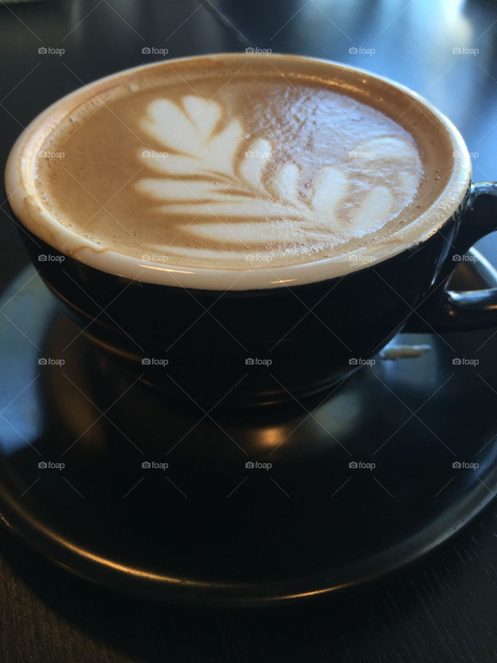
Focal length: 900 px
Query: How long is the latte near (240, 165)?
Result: 10.1 centimeters
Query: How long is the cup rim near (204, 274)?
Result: 9.1 centimeters
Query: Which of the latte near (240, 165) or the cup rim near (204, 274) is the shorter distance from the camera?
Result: the cup rim
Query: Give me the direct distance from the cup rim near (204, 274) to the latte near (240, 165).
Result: 5.8 centimeters
